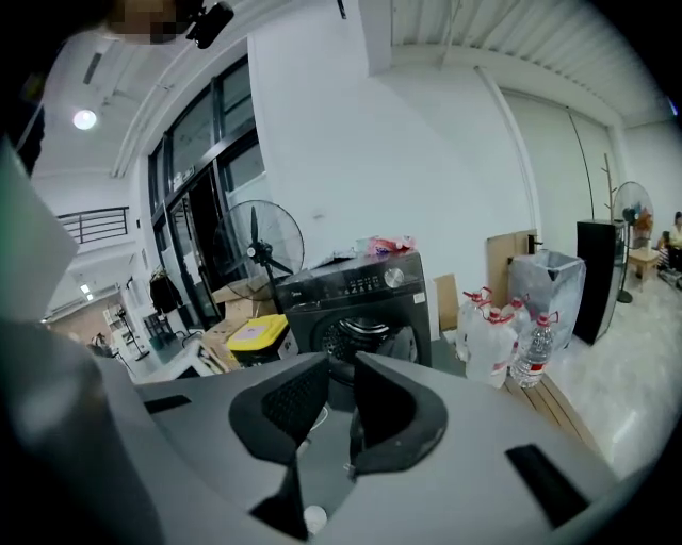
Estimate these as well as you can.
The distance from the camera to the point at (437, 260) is 119 centimeters.
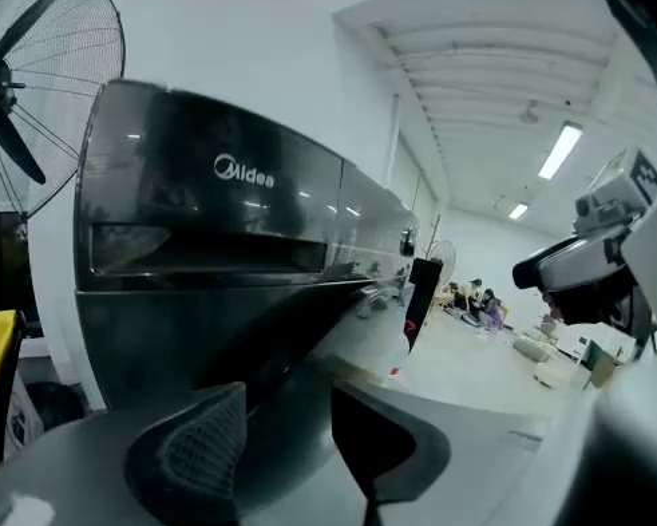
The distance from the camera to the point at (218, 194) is 11 centimeters.
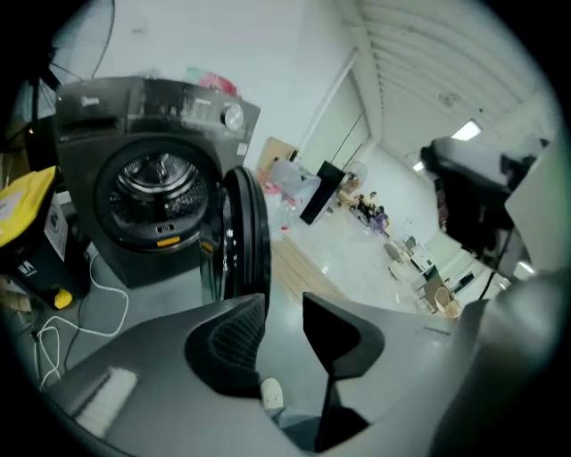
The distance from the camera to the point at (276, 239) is 144 centimeters.
